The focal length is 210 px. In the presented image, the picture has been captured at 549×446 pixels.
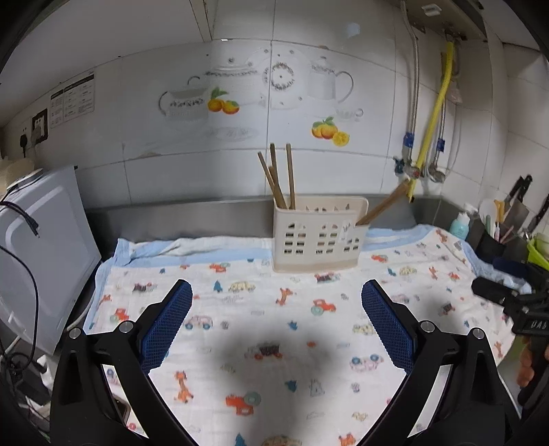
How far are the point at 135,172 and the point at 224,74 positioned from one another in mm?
287

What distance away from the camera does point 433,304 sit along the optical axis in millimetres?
330

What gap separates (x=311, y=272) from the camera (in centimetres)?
42.6

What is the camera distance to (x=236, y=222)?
1.560 ft

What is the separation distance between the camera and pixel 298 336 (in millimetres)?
293

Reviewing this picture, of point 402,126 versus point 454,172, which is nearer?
point 402,126

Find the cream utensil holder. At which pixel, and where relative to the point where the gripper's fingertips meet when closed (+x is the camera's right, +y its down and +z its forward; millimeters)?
[317,237], offset (77, -6, 258)

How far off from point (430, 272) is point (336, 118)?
443 mm

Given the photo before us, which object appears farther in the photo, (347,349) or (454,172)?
(454,172)

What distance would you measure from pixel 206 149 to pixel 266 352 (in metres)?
0.396

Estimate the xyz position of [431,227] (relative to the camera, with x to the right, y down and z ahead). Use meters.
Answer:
(0.505, 0.018, 0.555)

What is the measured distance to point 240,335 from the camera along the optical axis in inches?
11.44

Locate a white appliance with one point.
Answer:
(45, 247)

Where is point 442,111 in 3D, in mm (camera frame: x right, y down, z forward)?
(498, -333, 424)

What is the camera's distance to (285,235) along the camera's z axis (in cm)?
38.5

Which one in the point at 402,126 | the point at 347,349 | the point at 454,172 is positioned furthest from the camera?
the point at 454,172

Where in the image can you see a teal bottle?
[460, 223]

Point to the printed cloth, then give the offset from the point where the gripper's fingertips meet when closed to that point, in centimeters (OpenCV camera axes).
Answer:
[261,309], offset (-2.7, 11.5, 20.9)

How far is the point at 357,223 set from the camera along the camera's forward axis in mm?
394

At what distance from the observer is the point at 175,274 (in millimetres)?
392

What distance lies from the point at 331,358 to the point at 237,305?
181mm
